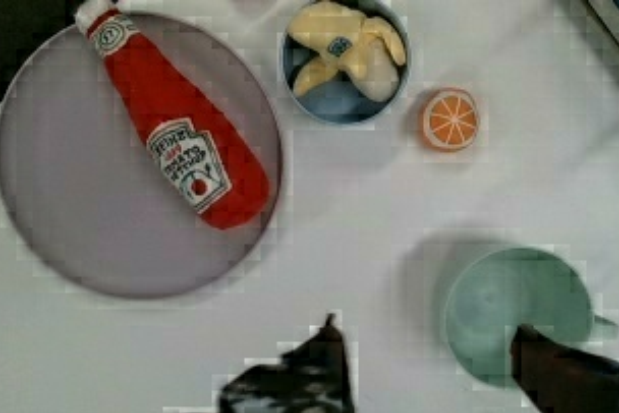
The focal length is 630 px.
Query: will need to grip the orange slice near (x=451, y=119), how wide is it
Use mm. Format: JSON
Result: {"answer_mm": 51}
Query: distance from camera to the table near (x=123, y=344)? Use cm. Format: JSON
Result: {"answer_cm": 57.7}
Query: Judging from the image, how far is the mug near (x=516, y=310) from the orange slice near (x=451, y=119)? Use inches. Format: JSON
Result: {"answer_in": 7.2}
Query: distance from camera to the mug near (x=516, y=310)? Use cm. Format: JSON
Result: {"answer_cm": 57.1}
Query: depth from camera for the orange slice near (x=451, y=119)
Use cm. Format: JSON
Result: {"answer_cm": 56.7}
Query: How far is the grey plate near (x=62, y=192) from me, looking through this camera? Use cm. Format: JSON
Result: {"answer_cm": 57.0}
